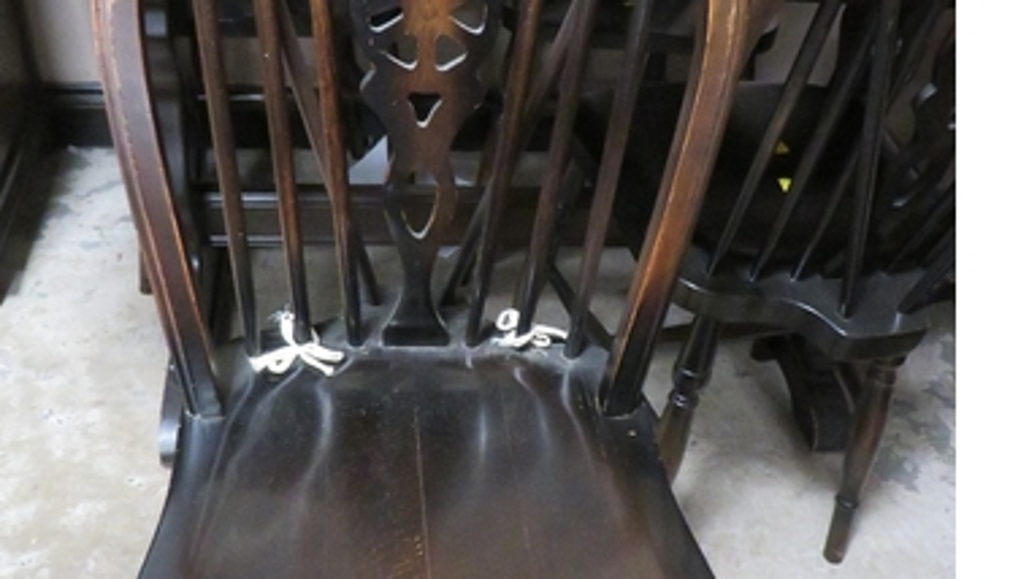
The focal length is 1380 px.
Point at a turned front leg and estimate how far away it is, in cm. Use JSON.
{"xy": [862, 453], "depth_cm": 151.8}
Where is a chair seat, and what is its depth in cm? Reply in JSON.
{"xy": [429, 572], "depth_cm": 104.3}
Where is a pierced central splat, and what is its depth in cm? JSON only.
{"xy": [429, 4], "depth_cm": 101.5}
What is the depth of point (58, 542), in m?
1.543
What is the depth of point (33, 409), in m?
1.700
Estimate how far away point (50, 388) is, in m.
1.732
